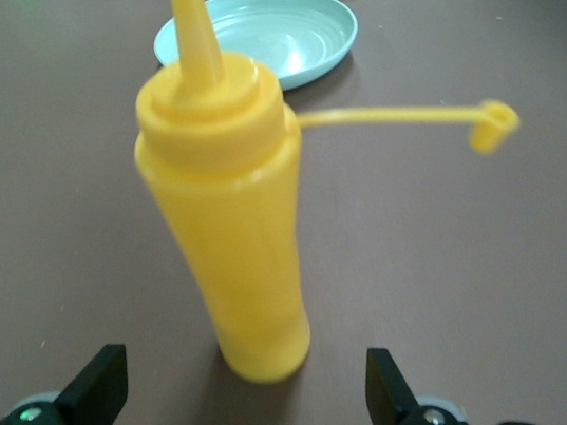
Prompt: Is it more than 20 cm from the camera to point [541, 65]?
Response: Yes

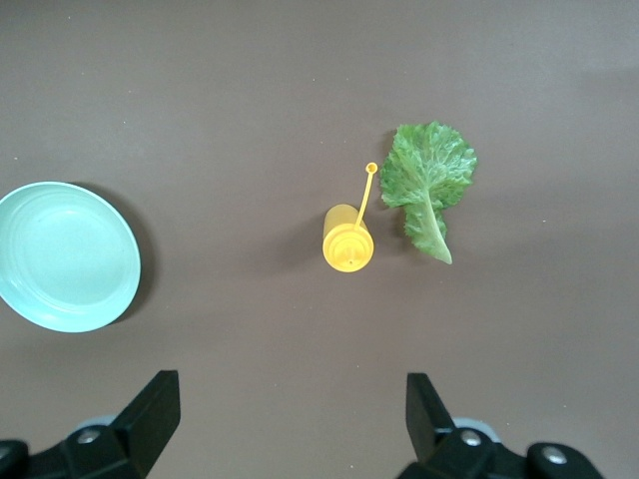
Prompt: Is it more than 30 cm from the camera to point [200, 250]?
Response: Yes

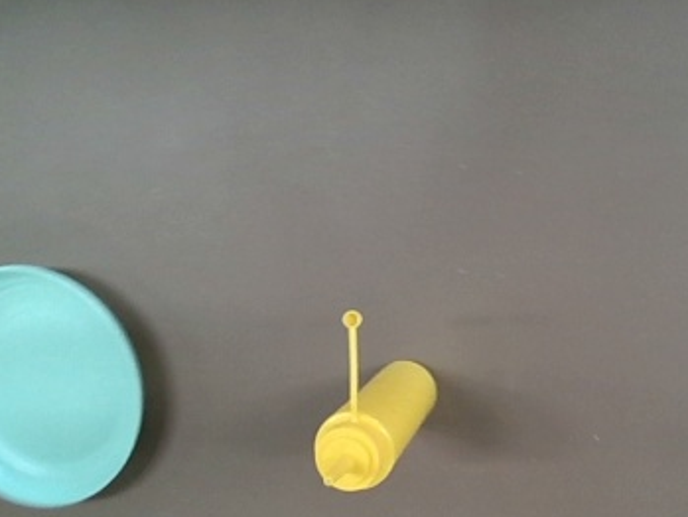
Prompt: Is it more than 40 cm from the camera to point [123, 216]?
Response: Yes

